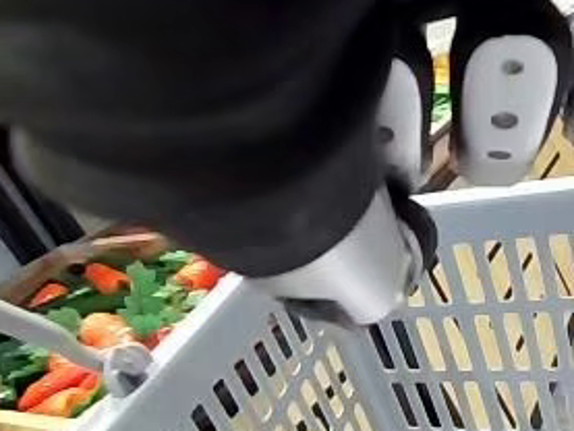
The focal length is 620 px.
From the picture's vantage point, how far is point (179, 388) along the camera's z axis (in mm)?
238

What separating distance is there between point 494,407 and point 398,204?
0.250 meters

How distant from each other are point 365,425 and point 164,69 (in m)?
0.312

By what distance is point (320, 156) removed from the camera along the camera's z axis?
0.068 m

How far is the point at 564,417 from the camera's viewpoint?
0.334 meters

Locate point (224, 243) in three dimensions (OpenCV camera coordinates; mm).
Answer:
(-7, 3, 76)

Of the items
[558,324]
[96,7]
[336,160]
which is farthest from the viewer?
[558,324]

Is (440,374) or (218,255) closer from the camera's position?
(218,255)

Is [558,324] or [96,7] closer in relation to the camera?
[96,7]

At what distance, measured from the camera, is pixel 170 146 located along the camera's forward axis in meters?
0.061

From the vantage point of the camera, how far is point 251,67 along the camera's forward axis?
55 mm

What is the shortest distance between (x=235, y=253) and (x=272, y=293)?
1.9cm

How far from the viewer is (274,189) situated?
0.068 m

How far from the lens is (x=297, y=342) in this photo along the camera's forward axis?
0.293 m

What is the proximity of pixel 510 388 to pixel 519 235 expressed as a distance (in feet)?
0.282

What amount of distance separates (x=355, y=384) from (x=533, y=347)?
96mm

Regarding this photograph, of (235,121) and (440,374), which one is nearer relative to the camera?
(235,121)

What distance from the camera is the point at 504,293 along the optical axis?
0.927 feet

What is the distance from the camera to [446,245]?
294mm

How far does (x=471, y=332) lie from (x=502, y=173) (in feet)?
0.678

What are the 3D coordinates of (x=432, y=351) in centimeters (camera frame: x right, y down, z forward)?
(8.7, 8.2, 36.6)

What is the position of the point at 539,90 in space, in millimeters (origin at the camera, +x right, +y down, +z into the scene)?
(36, -18, 85)

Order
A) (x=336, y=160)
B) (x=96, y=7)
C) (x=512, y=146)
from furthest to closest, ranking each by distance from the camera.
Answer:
(x=512, y=146), (x=336, y=160), (x=96, y=7)
